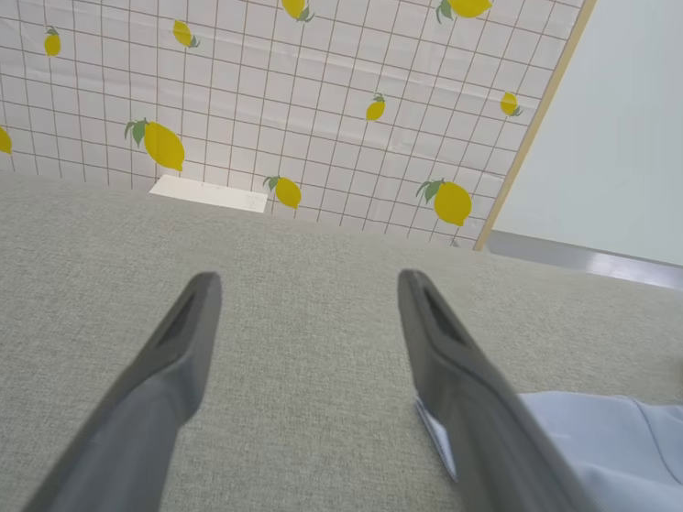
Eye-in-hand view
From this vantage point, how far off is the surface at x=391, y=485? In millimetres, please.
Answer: 203
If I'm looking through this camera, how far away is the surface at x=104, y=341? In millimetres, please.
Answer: 228
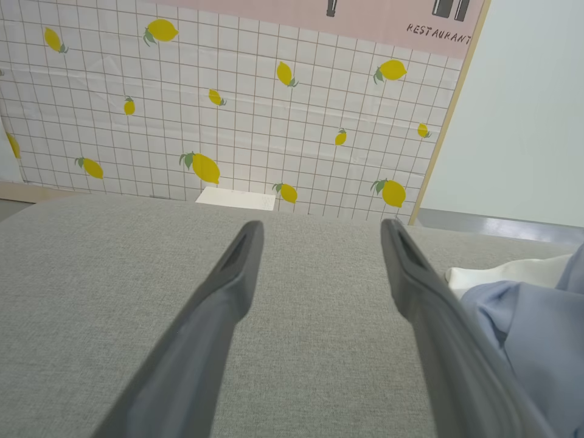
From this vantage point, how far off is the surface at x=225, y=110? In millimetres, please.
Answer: 825
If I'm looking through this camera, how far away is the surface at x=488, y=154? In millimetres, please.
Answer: 1050
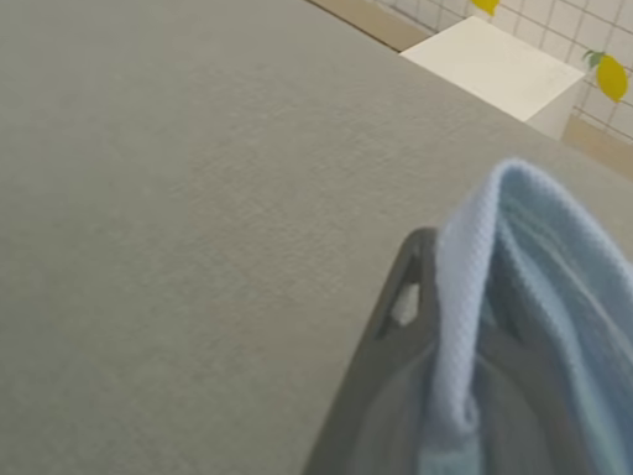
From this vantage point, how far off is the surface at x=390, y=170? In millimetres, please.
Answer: 379
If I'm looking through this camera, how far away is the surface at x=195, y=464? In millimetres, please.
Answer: 262
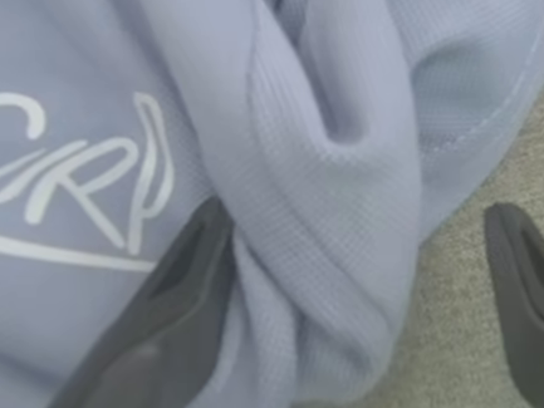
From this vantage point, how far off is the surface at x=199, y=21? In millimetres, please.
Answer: 97
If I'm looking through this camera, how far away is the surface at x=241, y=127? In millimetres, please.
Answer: 94
